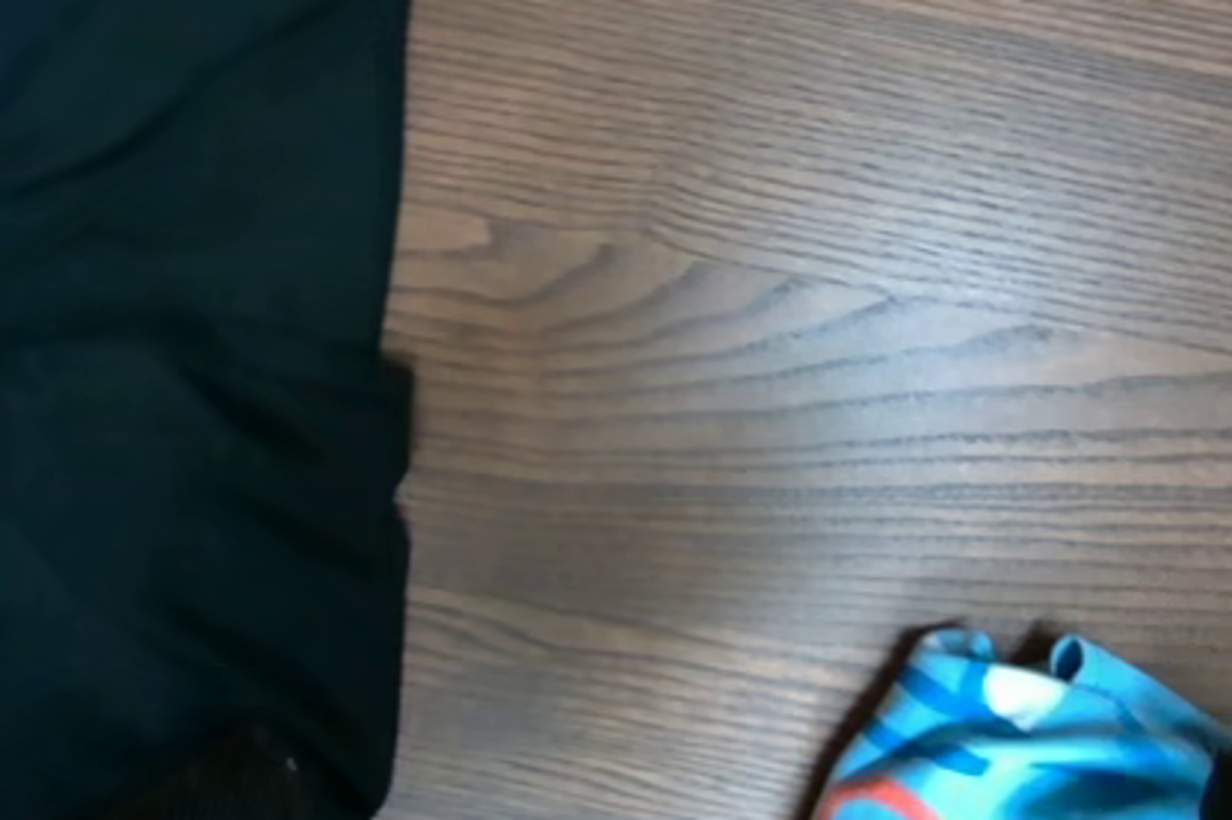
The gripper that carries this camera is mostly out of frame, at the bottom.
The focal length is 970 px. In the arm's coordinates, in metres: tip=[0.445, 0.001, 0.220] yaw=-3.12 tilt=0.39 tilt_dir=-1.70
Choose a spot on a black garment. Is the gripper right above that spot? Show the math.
Black garment: pixel (105, 404)
Going straight down, the gripper lands at: (704, 493)
Error right in the picture ≈ -0.182 m
Error up in the picture ≈ 0.028 m
Picture right, in the arm's axes = (cos(yaw), sin(yaw)) = (cos(-3.12), sin(-3.12)) = (-1.000, -0.022)
Picture up, in the arm's axes = (-sin(yaw), cos(yaw)) = (0.022, -1.000)
Move = error right · picture right + error up · picture up = -0.182 · (-1.000, -0.022) + 0.028 · (0.022, -1.000) = (0.183, -0.024) m
New position = tip + move = (0.445, 0.001) + (0.183, -0.024) = (0.628, -0.023) m
Length of the move = √(0.183² + (-0.024)²) = 0.185 m
Lined up (within 0.02 m)? 0.185 ≥ 0.02, so no
